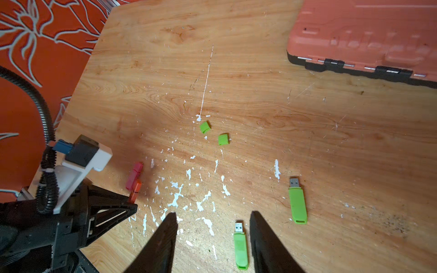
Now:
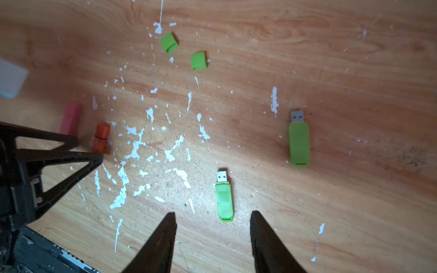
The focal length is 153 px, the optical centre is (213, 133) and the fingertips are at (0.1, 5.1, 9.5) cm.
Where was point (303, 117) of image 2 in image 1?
[299, 183]
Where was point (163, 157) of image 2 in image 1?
[195, 207]
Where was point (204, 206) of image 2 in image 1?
[225, 254]
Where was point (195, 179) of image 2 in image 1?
[218, 228]
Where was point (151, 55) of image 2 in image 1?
[193, 134]
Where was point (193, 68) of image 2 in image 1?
[219, 144]
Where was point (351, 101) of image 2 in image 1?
[335, 173]
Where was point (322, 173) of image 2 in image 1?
[320, 231]
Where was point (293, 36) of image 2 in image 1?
[287, 126]
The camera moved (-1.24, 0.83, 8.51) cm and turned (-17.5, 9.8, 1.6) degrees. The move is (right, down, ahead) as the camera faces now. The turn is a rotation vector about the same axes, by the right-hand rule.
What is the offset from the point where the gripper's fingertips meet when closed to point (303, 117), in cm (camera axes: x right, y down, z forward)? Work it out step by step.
In image 1: (299, 183)
Lens distortion: small
Corrected for the turn = (299, 183) rotated by (17.5, -9.8, -1.6) degrees = (265, 131)
Parallax in x = 265 - 303 = -38 px
Pixels from centre = 265 - 213 = 52 px
Depth = (focal length · move right - pixels from centre · move ahead) / parallax = (153 · (-1.24) - 52 · 8.51) / (-38) = (-189.72 - 442.52) / (-38) = -632.24 / (-38) = 16.6 cm
Right of the camera = (x - centre x) · depth / focal length = (303 - 213) · 16.6 / 153 = 9.8 cm
Down from the camera = (y - centre y) · depth / focal length = (117 - 133) · 16.6 / 153 = -1.7 cm
Offset = (right, down, depth) - fingertips = (9.8, -1.7, 16.6) - (0.1, 5.1, 9.5) = (9.7, -6.8, 7.1) cm
Would closing now pinch that exact spot? no
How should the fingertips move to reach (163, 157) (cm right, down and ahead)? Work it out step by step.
In image 1: (195, 207)
Lens distortion: small
Corrected for the turn = (195, 207) rotated by (17.5, -9.8, -1.6) degrees = (172, 157)
Parallax in x = 172 - 163 = 9 px, too small to triangulate
Depth by eye ≈ 20.7 cm
Right of the camera ≈ -6.8 cm
Down from the camera ≈ 3.1 cm
Offset = (right, down, depth) - fingertips = (-6.8, 3.1, 20.7) - (0.1, 5.1, 9.5) = (-6.9, -2.0, 11.2) cm
Would closing now pinch that exact spot? no
